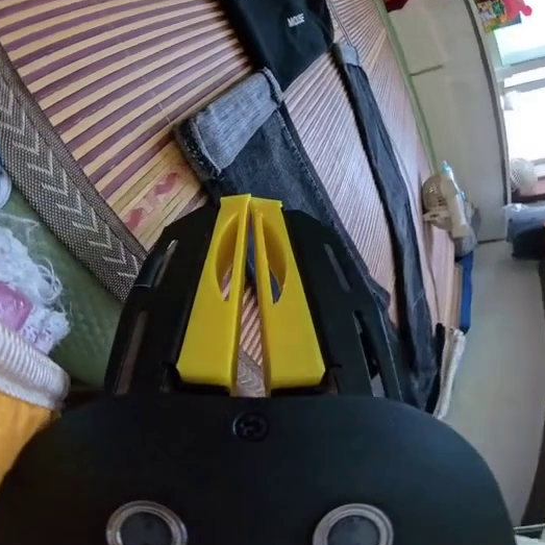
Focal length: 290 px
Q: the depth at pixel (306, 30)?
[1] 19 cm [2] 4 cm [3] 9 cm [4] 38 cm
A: [4]
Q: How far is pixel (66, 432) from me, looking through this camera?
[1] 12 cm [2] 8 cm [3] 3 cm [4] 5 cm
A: [4]
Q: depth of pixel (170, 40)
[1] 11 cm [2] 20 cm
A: [2]
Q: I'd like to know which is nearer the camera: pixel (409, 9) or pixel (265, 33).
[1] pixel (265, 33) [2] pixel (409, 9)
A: [1]
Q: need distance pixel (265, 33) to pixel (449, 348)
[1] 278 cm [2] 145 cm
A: [2]
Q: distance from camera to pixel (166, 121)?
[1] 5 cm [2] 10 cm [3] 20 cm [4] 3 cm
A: [3]
